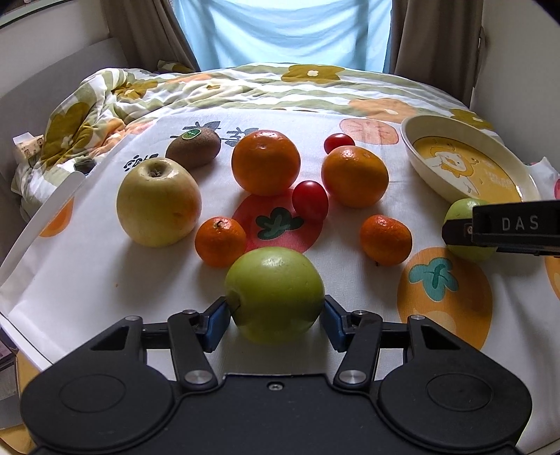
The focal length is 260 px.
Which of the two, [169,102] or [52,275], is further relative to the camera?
[169,102]

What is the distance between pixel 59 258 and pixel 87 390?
9.48 inches

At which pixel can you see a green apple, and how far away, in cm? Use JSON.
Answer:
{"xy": [275, 294], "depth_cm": 11.9}

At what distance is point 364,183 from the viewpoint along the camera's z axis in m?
0.196

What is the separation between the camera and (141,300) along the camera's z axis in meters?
0.176

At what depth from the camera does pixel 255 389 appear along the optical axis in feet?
0.192

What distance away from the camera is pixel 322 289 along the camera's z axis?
0.132m

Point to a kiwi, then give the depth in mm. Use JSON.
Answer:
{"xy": [193, 147], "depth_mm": 253}

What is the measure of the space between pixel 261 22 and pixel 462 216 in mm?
1640

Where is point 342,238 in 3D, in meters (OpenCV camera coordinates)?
(0.053, -0.003, 0.203)

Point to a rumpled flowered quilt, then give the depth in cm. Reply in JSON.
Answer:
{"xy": [116, 95], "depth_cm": 88.3}

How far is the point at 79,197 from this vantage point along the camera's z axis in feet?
0.830

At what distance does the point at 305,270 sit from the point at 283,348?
5.7cm

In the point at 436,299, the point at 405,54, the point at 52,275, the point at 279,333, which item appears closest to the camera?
the point at 279,333

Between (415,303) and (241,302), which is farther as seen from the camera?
(415,303)

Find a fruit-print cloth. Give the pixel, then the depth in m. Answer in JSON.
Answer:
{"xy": [105, 280], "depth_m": 0.188}

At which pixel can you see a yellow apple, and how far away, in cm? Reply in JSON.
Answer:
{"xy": [158, 201], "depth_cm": 17.4}

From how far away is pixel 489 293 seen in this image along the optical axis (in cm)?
15.8

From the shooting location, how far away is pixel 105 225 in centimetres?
23.0

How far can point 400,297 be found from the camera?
167 mm

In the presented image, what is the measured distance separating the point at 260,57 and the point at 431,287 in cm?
166.9

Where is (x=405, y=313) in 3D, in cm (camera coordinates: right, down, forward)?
(9.0, 4.9, 15.9)
